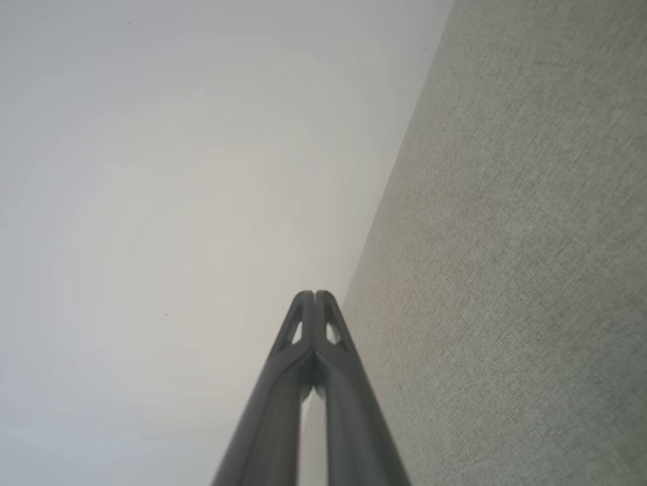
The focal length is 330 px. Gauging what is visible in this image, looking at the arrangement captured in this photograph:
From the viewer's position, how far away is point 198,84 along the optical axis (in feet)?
1.55

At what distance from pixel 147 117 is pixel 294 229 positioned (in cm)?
27.8

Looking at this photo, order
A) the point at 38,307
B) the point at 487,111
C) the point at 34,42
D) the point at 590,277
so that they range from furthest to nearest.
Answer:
1. the point at 38,307
2. the point at 34,42
3. the point at 487,111
4. the point at 590,277

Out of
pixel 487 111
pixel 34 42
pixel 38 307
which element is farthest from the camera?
pixel 38 307

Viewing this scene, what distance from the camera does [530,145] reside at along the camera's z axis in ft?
0.57

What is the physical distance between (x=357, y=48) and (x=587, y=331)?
470 millimetres

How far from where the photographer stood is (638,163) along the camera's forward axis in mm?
123

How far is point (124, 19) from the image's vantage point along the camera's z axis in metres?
0.41

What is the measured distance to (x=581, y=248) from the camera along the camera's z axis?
0.14 m

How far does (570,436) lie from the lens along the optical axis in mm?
135

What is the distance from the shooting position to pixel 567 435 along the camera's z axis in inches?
5.37

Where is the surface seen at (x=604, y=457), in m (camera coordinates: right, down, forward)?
(0.104, 0.079, 0.122)

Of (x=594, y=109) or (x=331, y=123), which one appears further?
(x=331, y=123)

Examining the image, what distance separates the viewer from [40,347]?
0.62 meters

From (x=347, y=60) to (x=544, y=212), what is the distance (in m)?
0.42

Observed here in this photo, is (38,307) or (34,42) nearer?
(34,42)

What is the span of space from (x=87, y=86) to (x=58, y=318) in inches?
16.91

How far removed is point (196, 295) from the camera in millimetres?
611

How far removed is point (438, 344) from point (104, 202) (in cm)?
53.5

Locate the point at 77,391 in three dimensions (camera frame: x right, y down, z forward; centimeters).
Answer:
(-53.1, 32.1, 68.6)

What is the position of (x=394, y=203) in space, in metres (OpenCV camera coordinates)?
(0.074, -0.040, 0.350)

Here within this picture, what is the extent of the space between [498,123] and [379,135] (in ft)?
1.12

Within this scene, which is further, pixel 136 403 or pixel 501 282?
pixel 136 403
